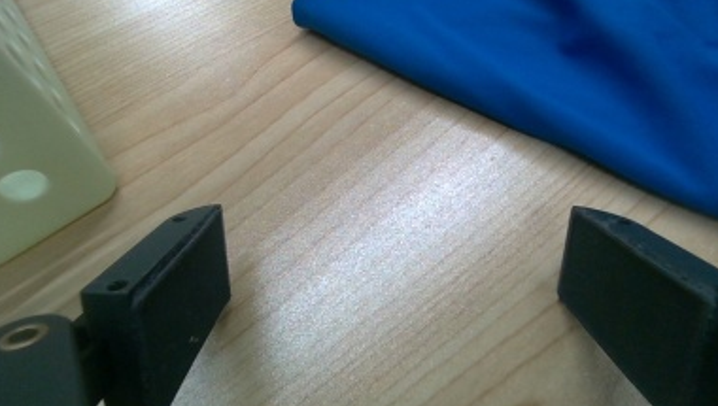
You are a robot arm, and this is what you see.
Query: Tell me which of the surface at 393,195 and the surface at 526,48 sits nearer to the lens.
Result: surface at 393,195
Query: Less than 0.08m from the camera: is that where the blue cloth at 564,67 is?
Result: no
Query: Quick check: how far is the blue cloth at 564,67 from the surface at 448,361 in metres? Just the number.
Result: 0.102
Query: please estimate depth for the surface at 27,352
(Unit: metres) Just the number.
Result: 0.054
